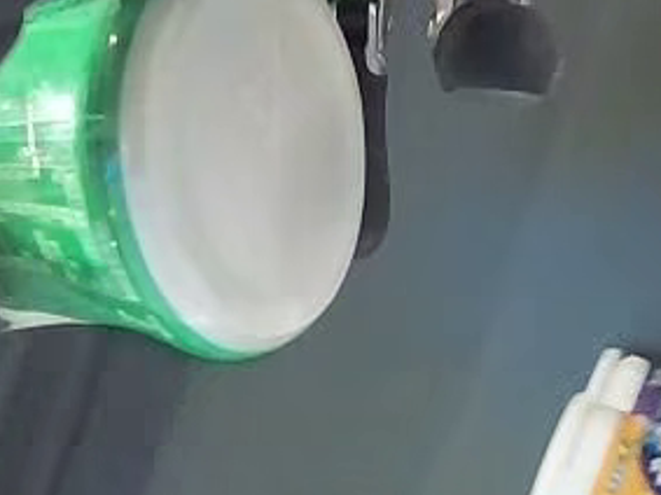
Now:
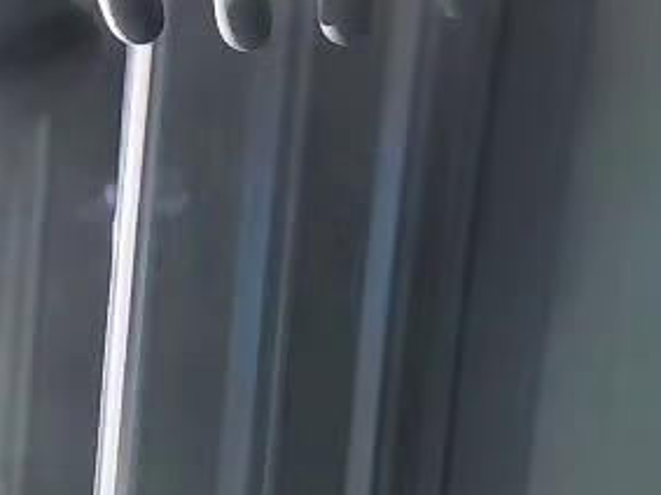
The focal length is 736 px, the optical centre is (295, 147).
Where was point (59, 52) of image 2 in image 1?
on the gripper
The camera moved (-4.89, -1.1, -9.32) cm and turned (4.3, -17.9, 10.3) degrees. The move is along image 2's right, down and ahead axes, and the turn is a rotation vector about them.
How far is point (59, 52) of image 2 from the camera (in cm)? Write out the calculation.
Same point in image 1: it moves with the camera, so can't triangulate
Estimated depth ≈ 6.3 cm
